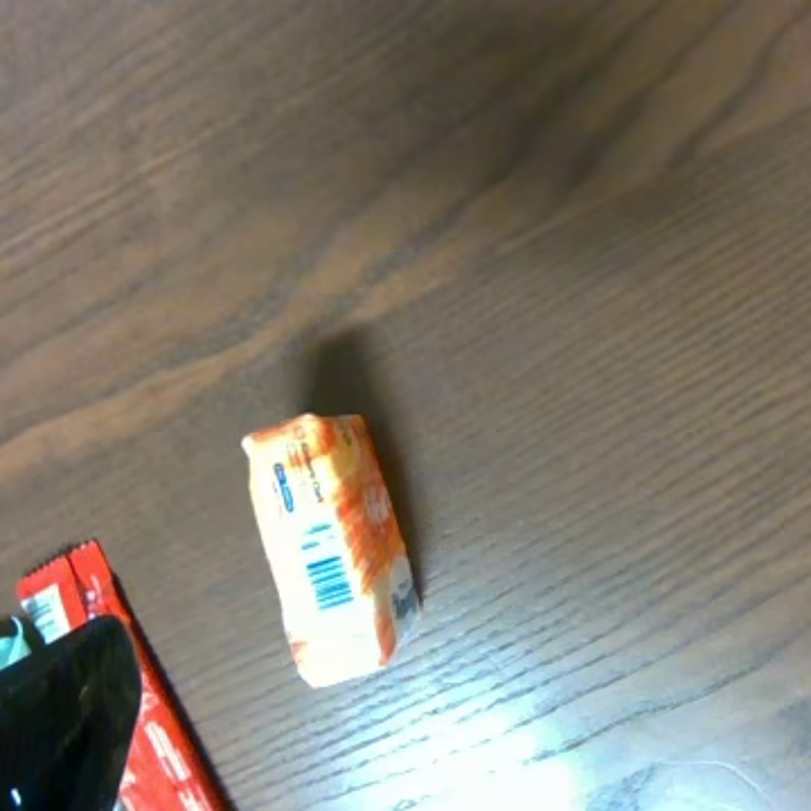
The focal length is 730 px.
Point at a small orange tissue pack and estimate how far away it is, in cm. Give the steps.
Pixel: (332, 541)
Endpoints: (301, 418), (366, 672)
Apparent span = √((366 - 301)² + (672 - 418)²) = 262 px
Real span ≈ 7.3 cm
Distance from the camera = focal length · real span / apparent span = 730 · 7.3 / 262 = 20.3 cm
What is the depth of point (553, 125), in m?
0.254
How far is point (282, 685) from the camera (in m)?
0.258
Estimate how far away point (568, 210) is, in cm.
25.3
